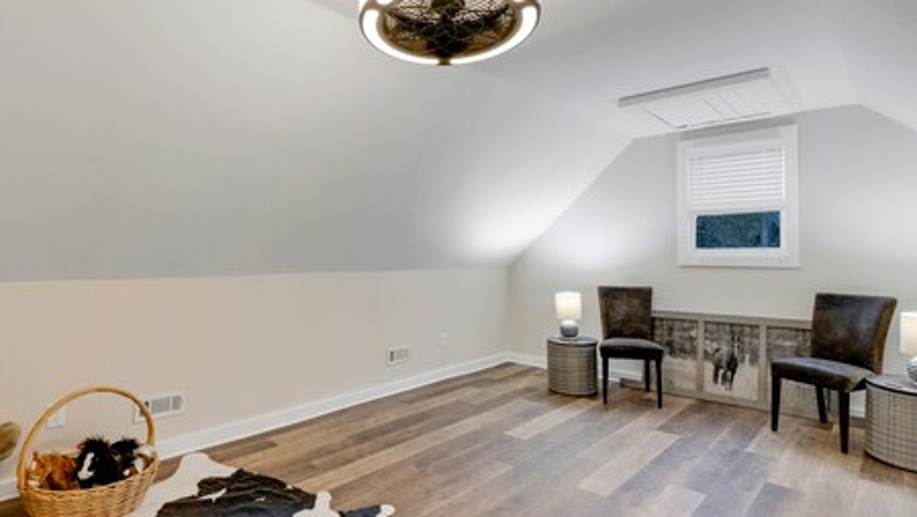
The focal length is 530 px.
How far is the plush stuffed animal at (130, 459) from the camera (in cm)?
256.4
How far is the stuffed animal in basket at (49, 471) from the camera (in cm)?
243.0
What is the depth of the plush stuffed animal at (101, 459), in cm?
246.3
